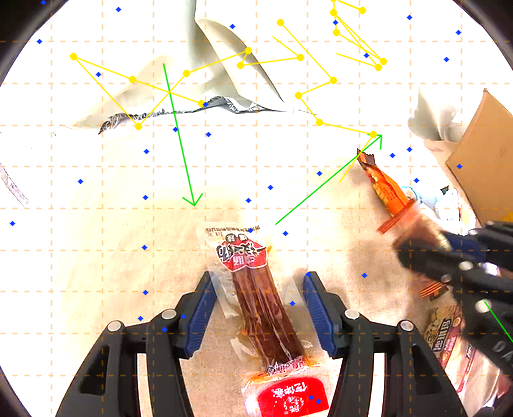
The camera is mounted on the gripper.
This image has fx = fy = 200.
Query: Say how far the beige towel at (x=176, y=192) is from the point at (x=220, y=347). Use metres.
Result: 0.129 m
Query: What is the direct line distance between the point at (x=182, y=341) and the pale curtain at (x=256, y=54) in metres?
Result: 0.264 m
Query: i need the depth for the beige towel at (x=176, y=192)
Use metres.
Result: 0.161 m
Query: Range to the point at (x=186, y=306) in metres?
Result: 0.082 m
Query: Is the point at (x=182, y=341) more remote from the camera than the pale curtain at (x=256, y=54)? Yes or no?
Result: No
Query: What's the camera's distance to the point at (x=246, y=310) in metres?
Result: 0.110 m
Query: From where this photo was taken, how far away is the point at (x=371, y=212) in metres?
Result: 0.152 m
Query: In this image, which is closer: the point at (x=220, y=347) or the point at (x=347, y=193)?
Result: The point at (x=220, y=347)
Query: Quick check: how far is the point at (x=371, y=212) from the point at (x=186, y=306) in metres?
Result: 0.155 m
